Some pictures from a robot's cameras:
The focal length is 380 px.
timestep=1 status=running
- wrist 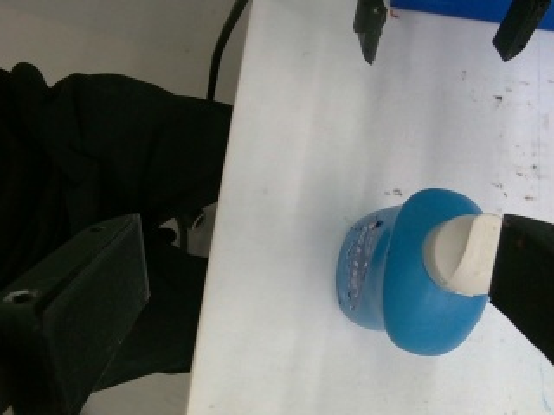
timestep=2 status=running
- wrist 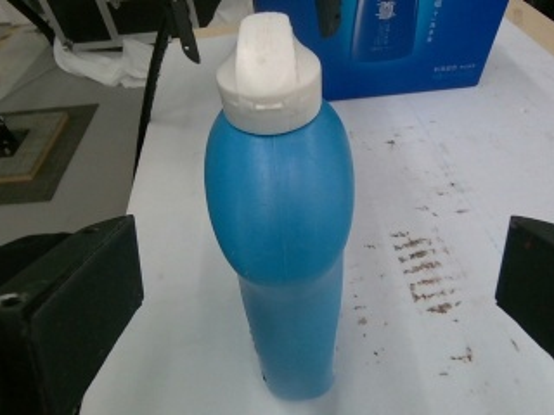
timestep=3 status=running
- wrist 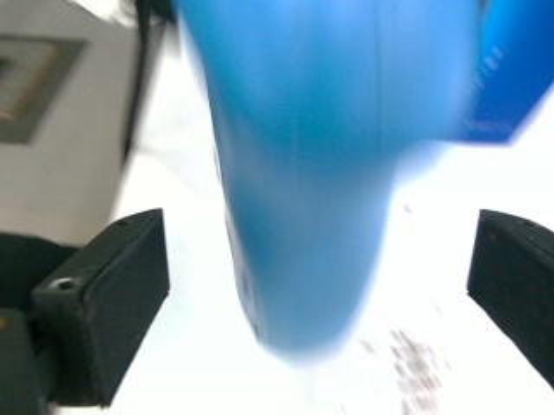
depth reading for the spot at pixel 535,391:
25 cm
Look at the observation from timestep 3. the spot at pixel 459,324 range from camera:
28 cm
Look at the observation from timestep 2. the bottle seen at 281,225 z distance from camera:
11 cm
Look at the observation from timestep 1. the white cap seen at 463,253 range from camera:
15 cm
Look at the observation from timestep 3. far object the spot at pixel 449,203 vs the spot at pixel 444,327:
The spot at pixel 449,203
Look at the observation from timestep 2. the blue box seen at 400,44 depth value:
38 cm
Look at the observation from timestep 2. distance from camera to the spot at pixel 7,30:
237 cm
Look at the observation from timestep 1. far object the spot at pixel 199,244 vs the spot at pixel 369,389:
The spot at pixel 199,244
